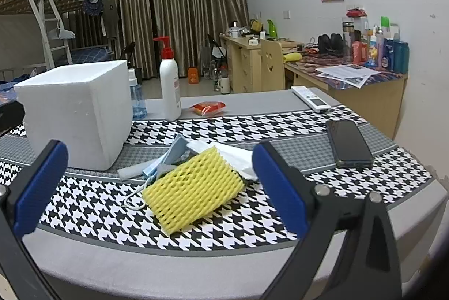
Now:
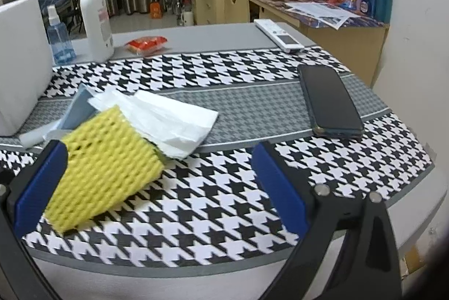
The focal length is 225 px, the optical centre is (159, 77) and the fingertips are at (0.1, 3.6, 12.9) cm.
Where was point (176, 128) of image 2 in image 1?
[246, 164]
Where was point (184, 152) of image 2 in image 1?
[255, 178]
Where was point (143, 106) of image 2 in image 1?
[221, 150]
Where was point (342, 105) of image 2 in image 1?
[357, 145]
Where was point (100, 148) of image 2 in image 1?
[205, 173]
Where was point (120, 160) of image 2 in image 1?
[218, 180]
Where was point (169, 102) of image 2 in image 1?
[236, 148]
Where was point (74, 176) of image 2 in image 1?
[188, 190]
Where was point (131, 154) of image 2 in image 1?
[225, 176]
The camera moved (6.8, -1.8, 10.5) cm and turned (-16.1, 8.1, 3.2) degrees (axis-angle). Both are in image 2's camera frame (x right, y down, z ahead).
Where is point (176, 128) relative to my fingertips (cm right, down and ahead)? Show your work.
Match in image 1: (246, 164)
Lens distortion: too large to triangulate
Estimated depth ≈ 21.6 cm
Right of the camera = (x - centre x) · depth / focal length = (176 - 159) · 21.6 / 225 = 1.6 cm
Down from the camera = (y - centre y) · depth / focal length = (128 - 77) · 21.6 / 225 = 4.9 cm
From the fingertips = (right, down, depth) - fingertips = (1.6, 4.9, 21.6) - (0.1, 3.6, 12.9) = (1.5, 1.3, 8.7) cm
Between the fingers? no
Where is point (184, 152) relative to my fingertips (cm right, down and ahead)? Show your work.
Match in image 1: (255, 178)
Lens distortion: too large to triangulate
Estimated depth ≈ 18.6 cm
Right of the camera ≈ 2.2 cm
Down from the camera ≈ 6.5 cm
From the fingertips = (right, down, depth) - fingertips = (2.2, 6.5, 18.6) - (0.1, 3.6, 12.9) = (2.1, 2.9, 5.7) cm
Between the fingers? no
